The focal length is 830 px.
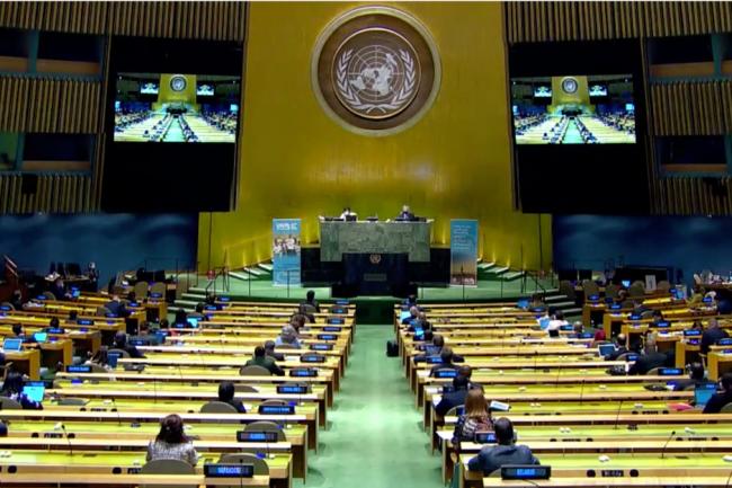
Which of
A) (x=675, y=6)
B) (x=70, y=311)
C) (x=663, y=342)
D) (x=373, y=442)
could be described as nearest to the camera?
(x=373, y=442)

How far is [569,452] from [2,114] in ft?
62.9

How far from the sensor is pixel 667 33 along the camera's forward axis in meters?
21.1

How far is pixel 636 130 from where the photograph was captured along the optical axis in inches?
830

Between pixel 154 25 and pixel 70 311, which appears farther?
pixel 154 25

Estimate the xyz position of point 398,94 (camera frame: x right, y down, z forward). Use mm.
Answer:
(900, -4198, 23281)

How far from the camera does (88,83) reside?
71.9ft

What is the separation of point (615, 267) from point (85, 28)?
50.8 ft

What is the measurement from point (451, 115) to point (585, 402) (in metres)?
16.2

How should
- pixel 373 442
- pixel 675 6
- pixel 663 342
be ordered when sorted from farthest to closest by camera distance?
1. pixel 675 6
2. pixel 663 342
3. pixel 373 442

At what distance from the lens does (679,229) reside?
22.9m

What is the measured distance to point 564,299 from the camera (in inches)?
782

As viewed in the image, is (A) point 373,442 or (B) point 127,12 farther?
(B) point 127,12

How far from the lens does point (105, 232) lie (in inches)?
920

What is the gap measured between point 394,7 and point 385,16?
0.35m

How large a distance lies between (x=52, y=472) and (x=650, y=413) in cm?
501

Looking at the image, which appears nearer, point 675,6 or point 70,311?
point 70,311

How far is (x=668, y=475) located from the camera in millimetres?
5199

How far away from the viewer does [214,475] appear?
4.94 m

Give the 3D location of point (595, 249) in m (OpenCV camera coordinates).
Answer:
(6.54, 0.16, 23.70)

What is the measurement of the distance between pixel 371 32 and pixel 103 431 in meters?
18.3

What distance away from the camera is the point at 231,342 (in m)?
11.9

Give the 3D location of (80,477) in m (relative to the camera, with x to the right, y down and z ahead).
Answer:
(-1.76, 1.44, 5.12)
